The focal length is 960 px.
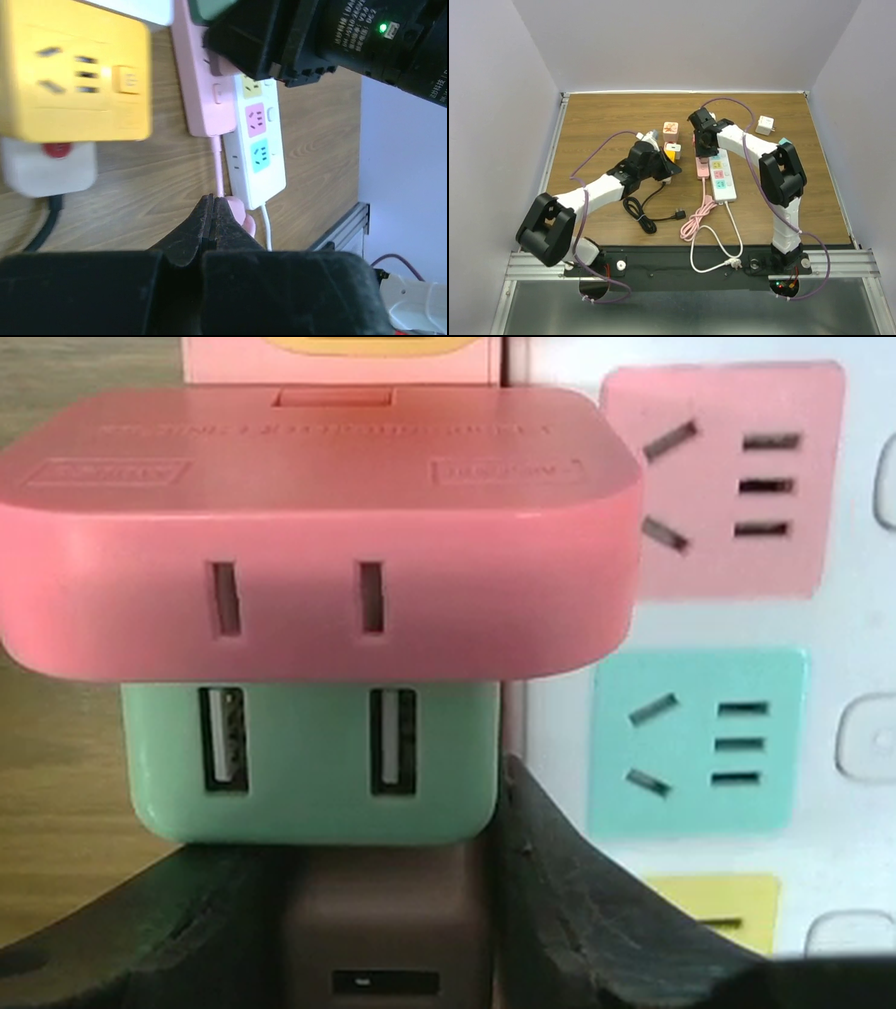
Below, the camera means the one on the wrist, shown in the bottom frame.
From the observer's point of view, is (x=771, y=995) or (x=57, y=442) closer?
(x=771, y=995)

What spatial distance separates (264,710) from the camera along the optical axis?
0.327 ft

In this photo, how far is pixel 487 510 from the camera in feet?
0.272

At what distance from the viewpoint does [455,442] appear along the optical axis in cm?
9.9

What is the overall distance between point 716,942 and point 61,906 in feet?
0.516

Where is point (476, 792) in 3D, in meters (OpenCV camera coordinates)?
(0.003, 0.013, 0.105)

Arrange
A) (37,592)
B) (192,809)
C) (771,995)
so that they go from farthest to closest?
(192,809) → (37,592) → (771,995)

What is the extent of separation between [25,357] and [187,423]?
0.066 meters

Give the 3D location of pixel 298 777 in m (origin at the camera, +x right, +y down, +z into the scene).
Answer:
(-0.016, 0.011, 0.103)

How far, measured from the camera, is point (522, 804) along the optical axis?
0.394 ft

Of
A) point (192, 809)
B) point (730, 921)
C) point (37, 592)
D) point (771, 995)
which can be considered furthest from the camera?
point (730, 921)

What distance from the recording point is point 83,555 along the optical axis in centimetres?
8.2

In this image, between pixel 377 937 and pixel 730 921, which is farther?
pixel 730 921

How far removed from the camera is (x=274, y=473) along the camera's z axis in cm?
9.0

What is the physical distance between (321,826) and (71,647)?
3.4 centimetres

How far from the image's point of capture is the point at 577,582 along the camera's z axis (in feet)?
0.274

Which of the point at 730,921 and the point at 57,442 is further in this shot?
the point at 730,921

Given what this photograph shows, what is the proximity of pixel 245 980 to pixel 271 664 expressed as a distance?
0.037m

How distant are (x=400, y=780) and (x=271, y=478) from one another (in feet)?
0.118

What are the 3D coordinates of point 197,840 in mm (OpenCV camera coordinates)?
(-28, 19, 107)

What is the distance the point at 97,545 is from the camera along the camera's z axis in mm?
82

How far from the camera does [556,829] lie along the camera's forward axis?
0.365ft

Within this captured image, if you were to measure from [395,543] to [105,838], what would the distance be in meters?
0.132
